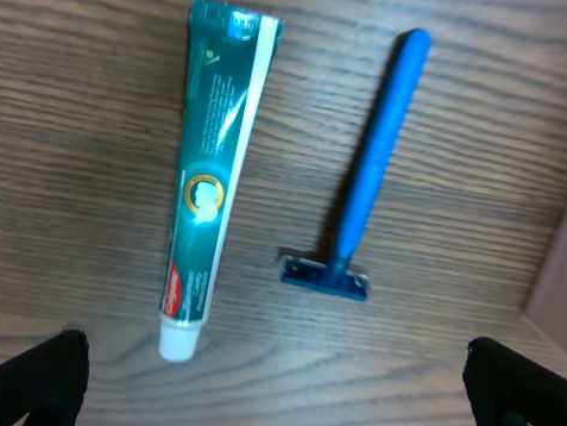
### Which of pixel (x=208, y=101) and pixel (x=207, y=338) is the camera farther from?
pixel (x=207, y=338)

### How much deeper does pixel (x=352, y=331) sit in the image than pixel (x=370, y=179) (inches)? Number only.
1.6

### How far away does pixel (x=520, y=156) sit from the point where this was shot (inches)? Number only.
6.6

